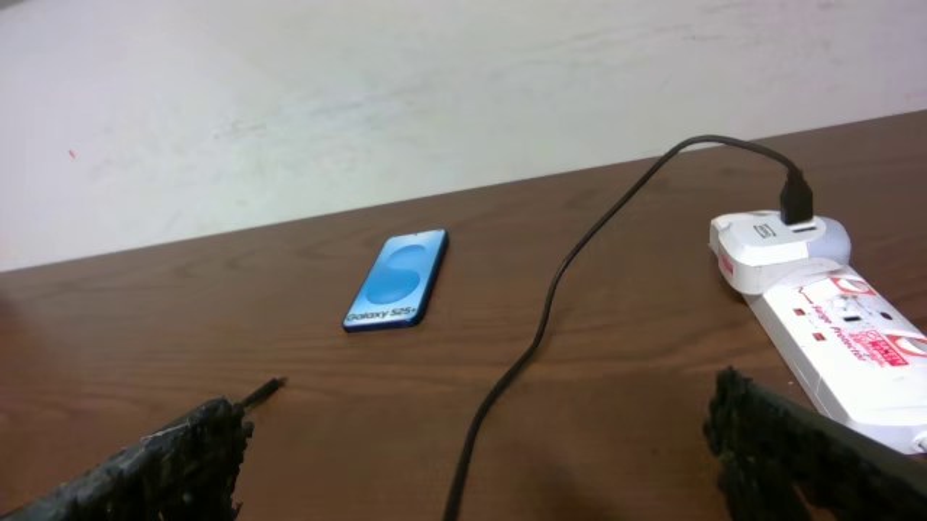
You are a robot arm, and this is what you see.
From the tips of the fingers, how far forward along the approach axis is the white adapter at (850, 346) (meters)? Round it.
About 0.13 m.
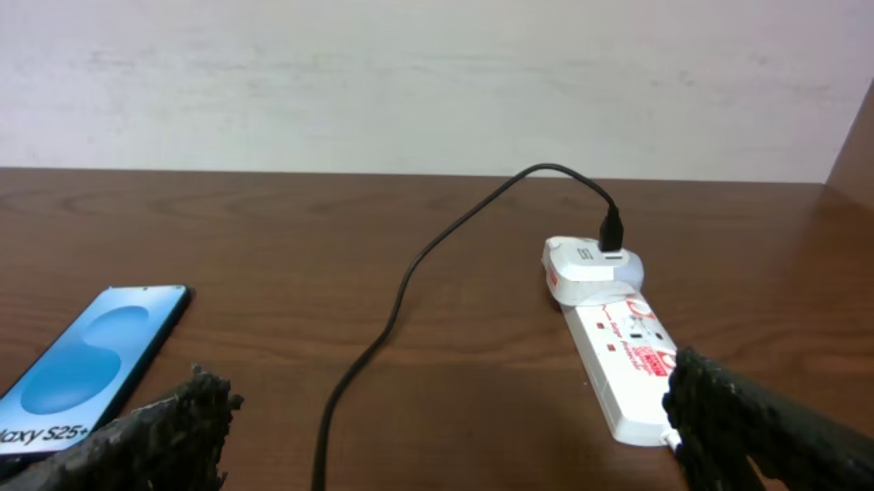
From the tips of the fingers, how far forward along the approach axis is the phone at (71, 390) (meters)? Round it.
About 0.15 m.
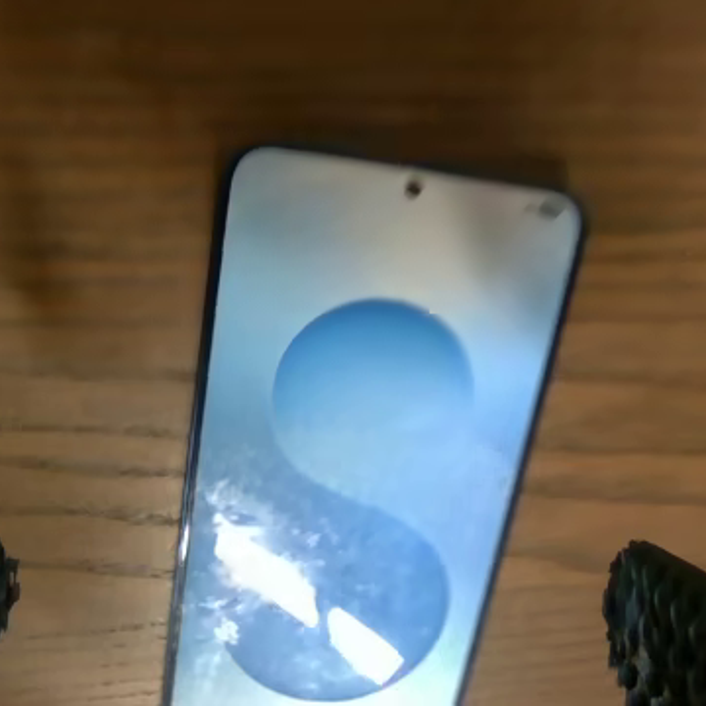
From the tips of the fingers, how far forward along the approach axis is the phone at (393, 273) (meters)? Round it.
About 0.06 m.
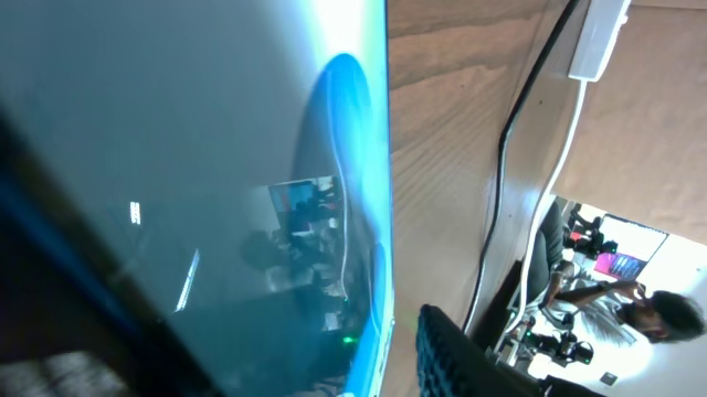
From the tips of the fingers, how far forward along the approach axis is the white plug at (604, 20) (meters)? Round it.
About 0.26 m.
